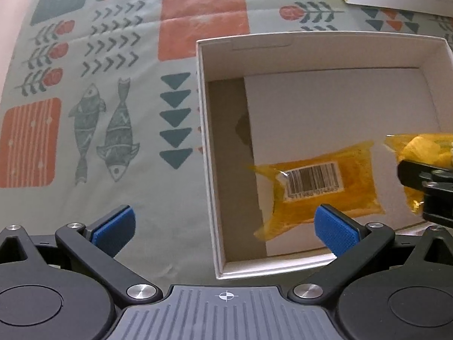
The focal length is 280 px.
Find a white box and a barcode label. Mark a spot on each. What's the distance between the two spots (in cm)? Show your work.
White box: pixel (236, 57), depth ≈ 23.5 cm
Barcode label: pixel (311, 181), depth ≈ 20.0 cm
Gap across the image ≈ 11.6 cm
Depth gap = 23.5 − 20.0 = 3.5 cm
Distance = √(gap across the image² + depth gap²) = √(11.6² + 3.5²) = 12.1 cm
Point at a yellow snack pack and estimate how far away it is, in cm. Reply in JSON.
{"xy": [338, 179], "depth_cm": 20.2}
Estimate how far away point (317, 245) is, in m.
0.23
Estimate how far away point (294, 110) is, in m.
0.26
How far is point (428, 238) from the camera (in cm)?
7.6
